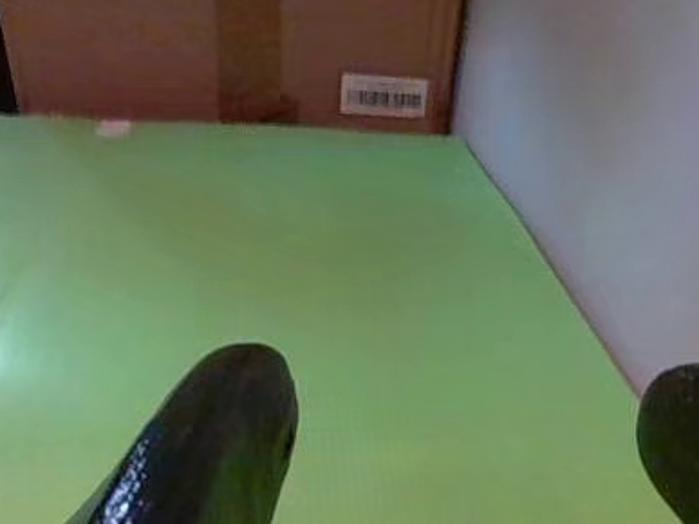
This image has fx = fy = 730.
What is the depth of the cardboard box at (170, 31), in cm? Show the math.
Actual span ≈ 33.1 cm
Opposite edges: (4, 31), (457, 31)
Span in the image = 457 - 4 = 453 px
Distance from the camera = focal length · actual span / span in the image = 730 · 33.1 / 453 = 53.3 cm
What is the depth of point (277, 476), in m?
0.10
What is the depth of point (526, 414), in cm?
28.5
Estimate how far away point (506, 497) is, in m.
0.24
